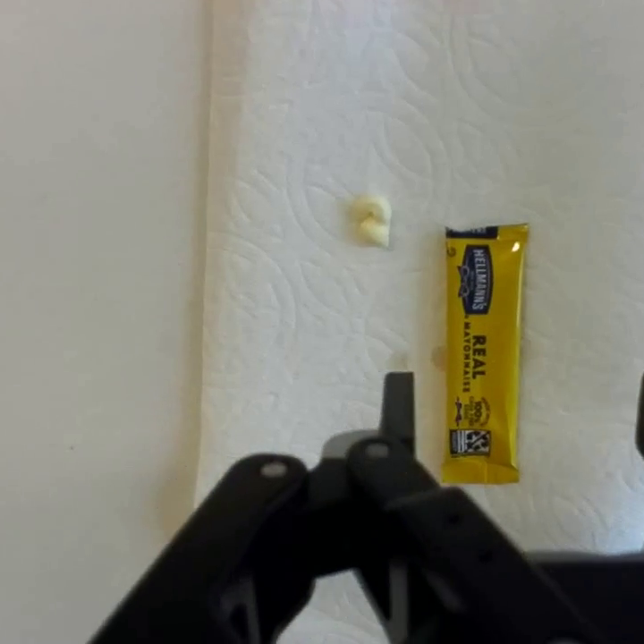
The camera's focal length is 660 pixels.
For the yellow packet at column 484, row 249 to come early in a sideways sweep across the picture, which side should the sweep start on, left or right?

Right

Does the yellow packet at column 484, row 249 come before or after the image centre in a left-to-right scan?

After

